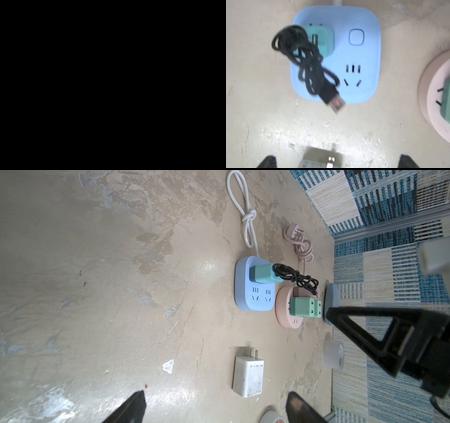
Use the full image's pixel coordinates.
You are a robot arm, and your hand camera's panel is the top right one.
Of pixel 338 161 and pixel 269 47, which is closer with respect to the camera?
pixel 269 47

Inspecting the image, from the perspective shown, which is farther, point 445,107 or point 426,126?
point 426,126

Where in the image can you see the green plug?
(319, 40)

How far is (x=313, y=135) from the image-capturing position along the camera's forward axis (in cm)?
25.2

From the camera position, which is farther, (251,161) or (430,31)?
(251,161)

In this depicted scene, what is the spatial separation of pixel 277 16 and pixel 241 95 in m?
0.109

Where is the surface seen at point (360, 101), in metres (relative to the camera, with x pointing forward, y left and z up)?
(0.209, -0.024, -0.017)

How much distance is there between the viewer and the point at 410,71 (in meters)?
0.226

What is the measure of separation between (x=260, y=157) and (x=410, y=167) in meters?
0.231

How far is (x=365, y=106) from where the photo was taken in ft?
0.785

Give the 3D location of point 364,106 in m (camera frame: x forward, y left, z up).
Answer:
(0.239, -0.033, -0.025)

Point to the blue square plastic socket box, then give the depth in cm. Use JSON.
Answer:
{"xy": [364, 60], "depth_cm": 19.9}

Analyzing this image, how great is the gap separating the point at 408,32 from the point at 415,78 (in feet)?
0.170

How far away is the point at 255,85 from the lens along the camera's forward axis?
24.6 cm

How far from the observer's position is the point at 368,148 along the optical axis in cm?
24.9

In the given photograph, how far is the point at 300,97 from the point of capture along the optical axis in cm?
24.4

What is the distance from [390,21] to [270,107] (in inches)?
7.17

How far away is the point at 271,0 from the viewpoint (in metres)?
0.223

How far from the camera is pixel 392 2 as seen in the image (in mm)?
213
